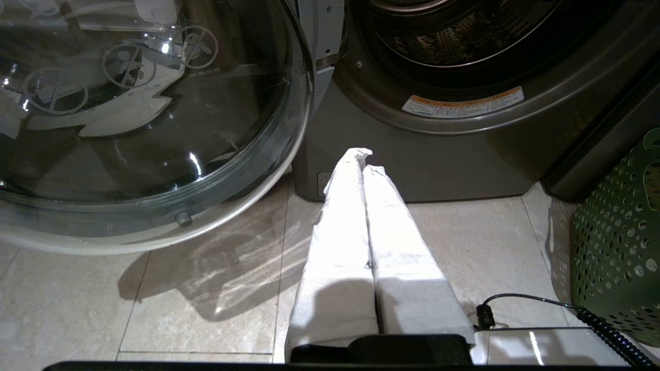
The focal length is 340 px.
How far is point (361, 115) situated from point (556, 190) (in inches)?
25.93

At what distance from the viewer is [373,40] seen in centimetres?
58.9

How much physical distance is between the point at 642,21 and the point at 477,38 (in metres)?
0.372

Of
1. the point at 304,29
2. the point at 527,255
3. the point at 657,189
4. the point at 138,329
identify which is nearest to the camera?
the point at 304,29

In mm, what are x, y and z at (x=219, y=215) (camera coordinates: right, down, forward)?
(-140, 32, 431)

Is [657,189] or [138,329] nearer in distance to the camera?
[657,189]

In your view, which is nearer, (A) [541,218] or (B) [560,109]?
(B) [560,109]

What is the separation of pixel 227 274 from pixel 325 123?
450 mm

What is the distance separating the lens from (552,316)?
0.785 meters

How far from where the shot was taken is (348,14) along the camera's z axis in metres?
0.537

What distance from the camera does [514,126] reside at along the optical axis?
708 mm

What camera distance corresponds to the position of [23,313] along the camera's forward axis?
0.784 m

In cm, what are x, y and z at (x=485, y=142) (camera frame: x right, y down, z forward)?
(35.2, -10.6, 74.9)

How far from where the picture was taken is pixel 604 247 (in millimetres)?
714

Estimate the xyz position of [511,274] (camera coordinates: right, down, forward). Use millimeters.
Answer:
(462, 214, 842)

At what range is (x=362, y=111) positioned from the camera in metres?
0.659

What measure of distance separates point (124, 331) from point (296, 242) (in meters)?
0.443

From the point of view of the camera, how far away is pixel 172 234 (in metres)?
0.422

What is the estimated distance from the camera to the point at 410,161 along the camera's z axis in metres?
0.789

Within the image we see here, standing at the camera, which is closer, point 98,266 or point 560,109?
point 560,109

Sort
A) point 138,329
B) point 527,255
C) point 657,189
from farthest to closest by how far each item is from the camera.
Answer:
1. point 527,255
2. point 138,329
3. point 657,189

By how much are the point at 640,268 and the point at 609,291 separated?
0.095m

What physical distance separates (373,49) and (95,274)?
0.842 meters
